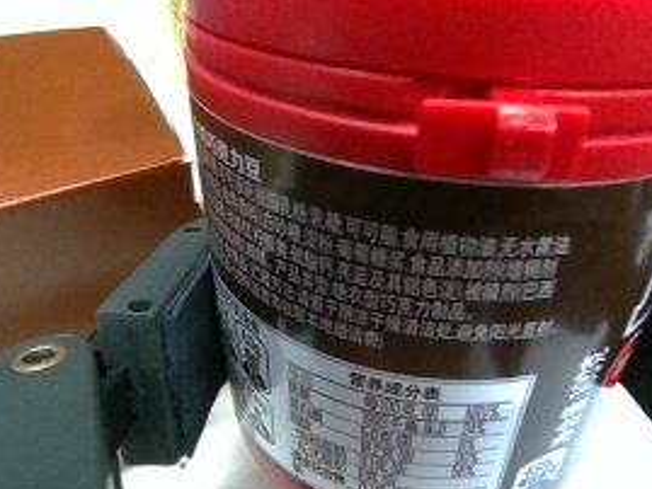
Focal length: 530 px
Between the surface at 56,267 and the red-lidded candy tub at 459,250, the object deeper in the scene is the surface at 56,267.
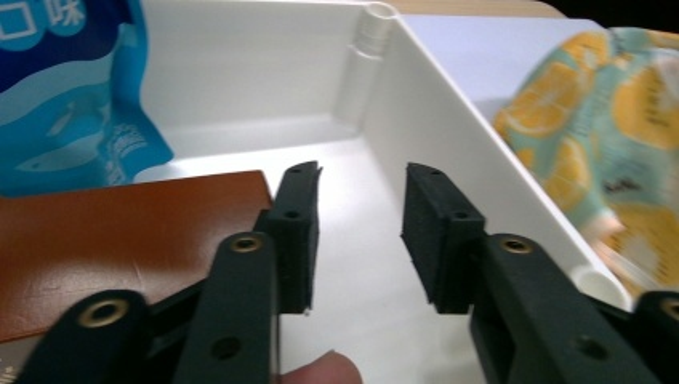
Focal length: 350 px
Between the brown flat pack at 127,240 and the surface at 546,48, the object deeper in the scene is the surface at 546,48.
